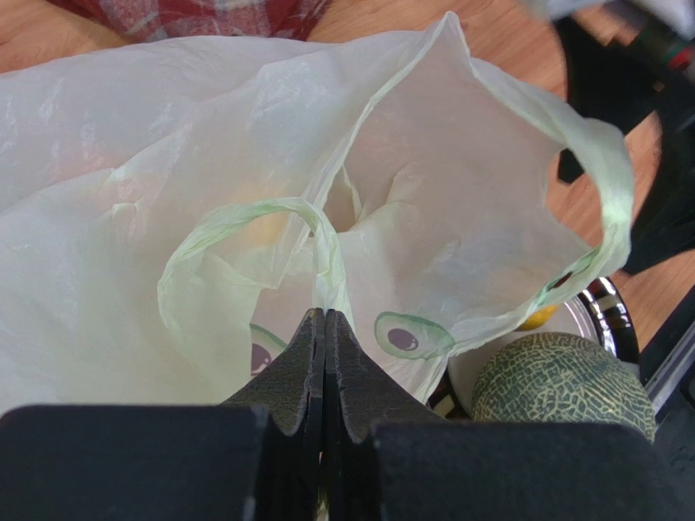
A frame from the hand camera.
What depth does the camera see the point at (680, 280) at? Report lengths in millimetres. 511 millimetres
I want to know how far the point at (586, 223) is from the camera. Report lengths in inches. 19.3 inches
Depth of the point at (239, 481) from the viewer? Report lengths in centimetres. 3.1 centimetres
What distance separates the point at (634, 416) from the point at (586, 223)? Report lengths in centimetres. 23.9 centimetres
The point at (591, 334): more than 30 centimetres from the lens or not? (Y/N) Y
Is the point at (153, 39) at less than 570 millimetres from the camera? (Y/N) Y
